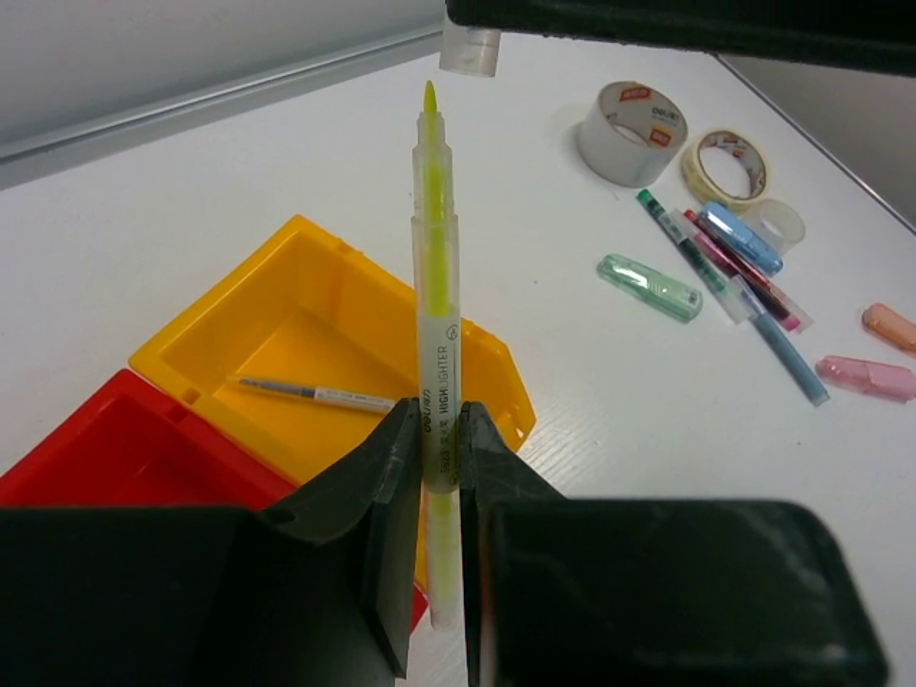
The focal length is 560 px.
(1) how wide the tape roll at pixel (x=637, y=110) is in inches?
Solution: ~3.2 in.
